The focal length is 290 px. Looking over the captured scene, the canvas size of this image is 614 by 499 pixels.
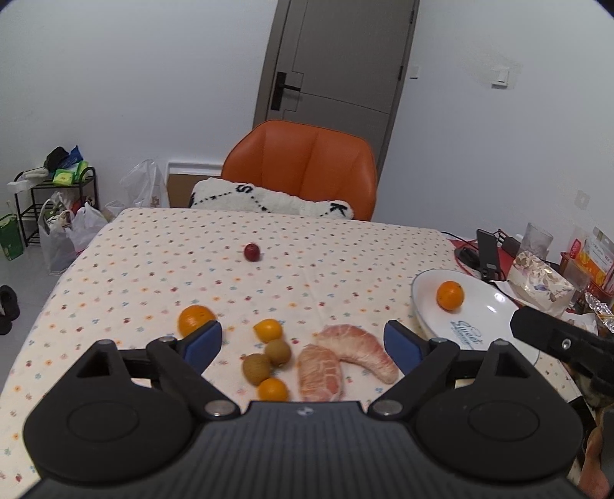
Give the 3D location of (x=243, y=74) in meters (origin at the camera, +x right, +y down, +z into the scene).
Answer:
(-0.340, -1.023, 1.343)

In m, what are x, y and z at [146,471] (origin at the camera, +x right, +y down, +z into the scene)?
(-0.029, 0.039, 0.035)

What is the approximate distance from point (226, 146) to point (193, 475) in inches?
67.63

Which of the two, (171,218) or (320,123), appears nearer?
(171,218)

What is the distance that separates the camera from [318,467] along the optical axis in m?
0.04

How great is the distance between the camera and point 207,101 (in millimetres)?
1383

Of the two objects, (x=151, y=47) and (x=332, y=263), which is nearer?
(x=332, y=263)

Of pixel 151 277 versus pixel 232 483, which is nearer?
pixel 232 483

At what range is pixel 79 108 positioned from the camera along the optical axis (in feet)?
3.76

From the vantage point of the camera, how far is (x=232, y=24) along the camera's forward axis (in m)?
1.16

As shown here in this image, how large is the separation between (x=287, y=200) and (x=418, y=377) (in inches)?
29.30

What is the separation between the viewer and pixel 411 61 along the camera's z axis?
55.16 inches

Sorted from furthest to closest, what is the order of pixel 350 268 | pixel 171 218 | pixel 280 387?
pixel 171 218, pixel 350 268, pixel 280 387

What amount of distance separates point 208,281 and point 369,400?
22.8 cm

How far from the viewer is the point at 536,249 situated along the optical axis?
0.48 metres

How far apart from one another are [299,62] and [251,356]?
64.66 inches

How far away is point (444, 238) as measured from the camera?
623mm

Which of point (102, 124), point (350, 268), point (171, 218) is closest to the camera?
point (350, 268)

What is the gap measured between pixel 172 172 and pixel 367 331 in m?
1.55

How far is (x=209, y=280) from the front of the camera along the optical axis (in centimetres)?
33.8

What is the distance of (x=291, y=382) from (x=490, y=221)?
1.09 metres

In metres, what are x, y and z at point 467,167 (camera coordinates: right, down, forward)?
(0.728, -0.402, 1.088)

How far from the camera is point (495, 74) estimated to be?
83.1 centimetres
